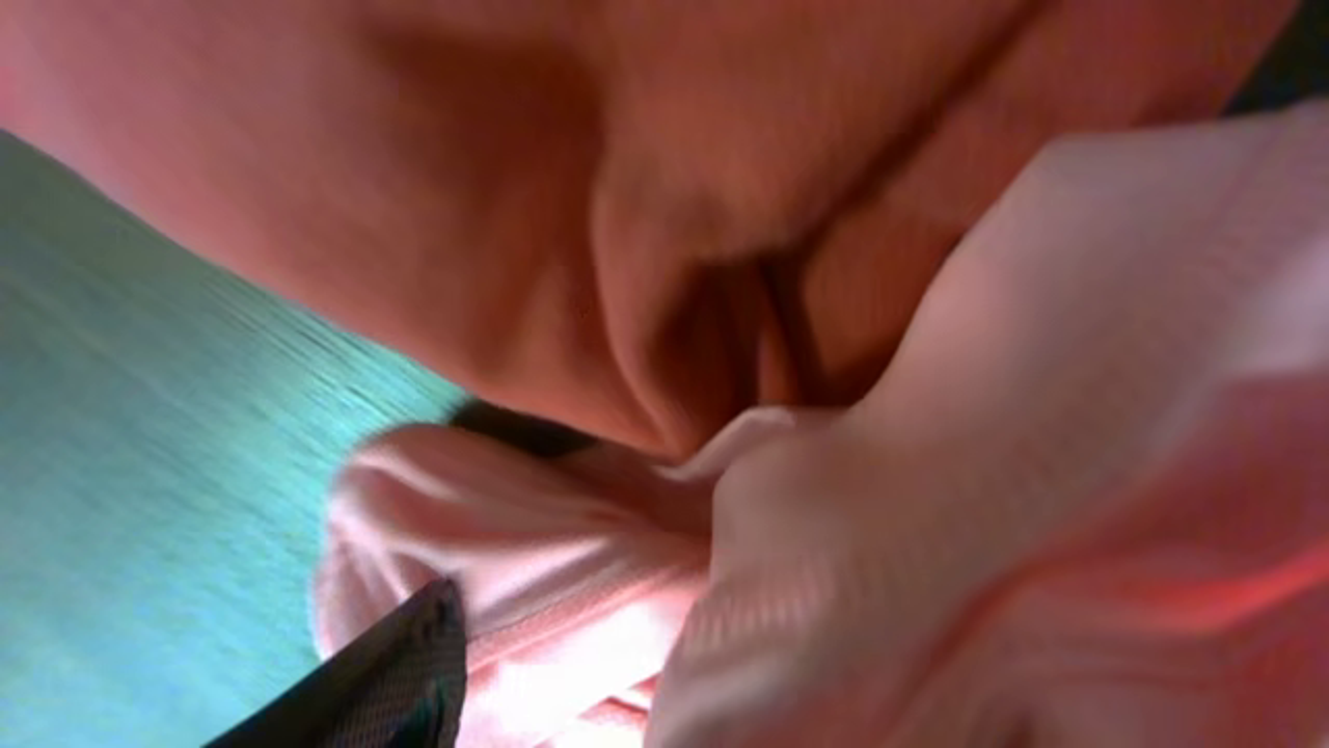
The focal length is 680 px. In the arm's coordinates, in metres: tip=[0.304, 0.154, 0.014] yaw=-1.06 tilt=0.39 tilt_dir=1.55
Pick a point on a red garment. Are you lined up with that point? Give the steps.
Red garment: pixel (630, 200)
Spot straight below the gripper: (674, 589)
Offset right in the image ≈ -0.005 m
Offset up in the image ≈ 0.056 m
Image right, in the arm's axes = (cos(yaw), sin(yaw)) = (cos(-1.06), sin(-1.06)) = (0.489, -0.872)
Image up, in the arm's axes = (-sin(yaw), cos(yaw)) = (0.872, 0.489)
Move = offset right × image right + offset up × image up = -0.005 × (0.489, -0.872) + 0.056 × (0.872, 0.489) = (0.046, 0.032) m
Target = tip + move = (0.304, 0.154) + (0.046, 0.032) = (0.350, 0.186) m
Distance to move = √(0.046² + 0.032²) = 0.056 m
Lined up (within 0.02 m)? 0.056 ≥ 0.02, so no
